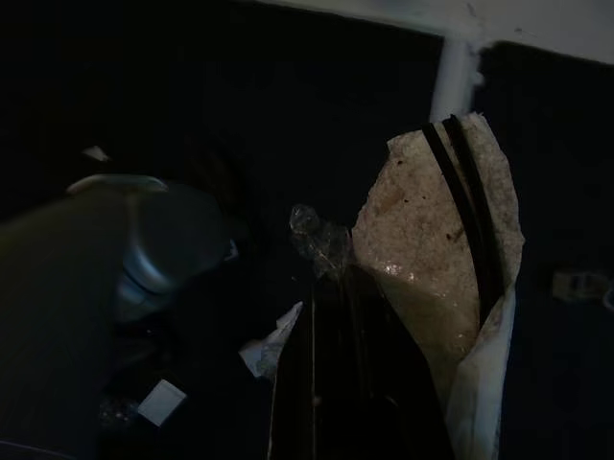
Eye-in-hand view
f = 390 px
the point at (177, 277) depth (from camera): 11.2 inches
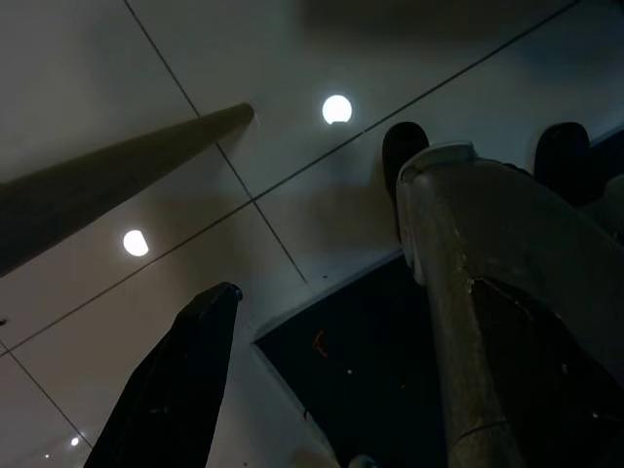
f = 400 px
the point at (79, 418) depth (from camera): 29.9 inches
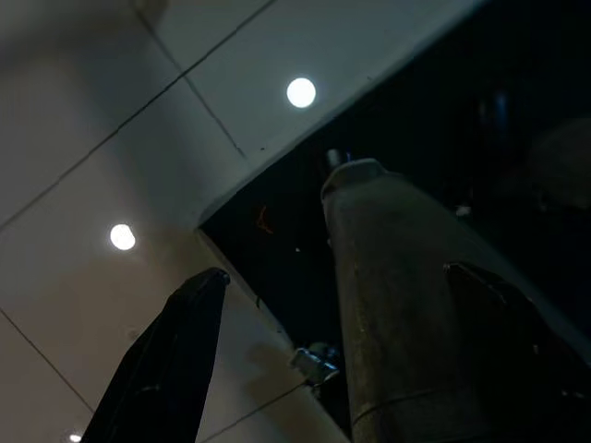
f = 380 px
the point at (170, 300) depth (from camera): 3.6 inches
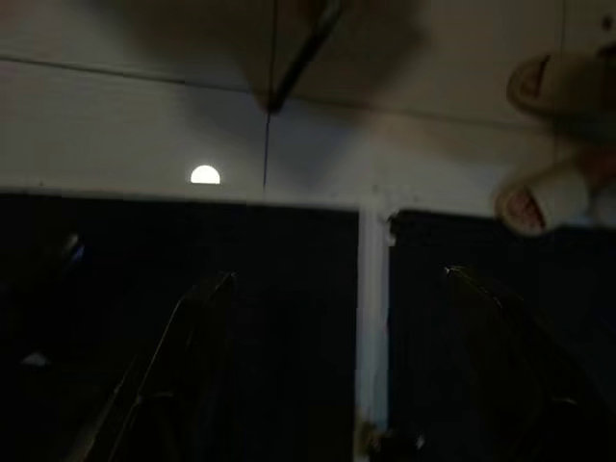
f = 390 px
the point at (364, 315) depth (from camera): 27.4 inches
